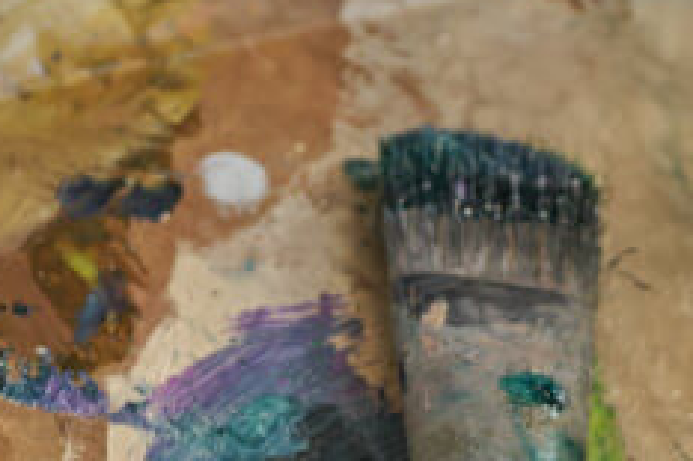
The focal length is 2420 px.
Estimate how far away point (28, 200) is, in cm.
38.8
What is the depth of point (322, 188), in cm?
39.7
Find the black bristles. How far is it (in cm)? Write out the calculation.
Position in the image: (483, 179)
Opposite edges: (382, 162), (596, 197)
Span in the image = sqrt((596 - 382)^2 + (197 - 162)^2) = 217 px
True span: about 3.4 cm
Depth = focal length * true span / span in the image = 2420 * 3.4 / 217 = 37.9 cm
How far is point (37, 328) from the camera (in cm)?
37.4
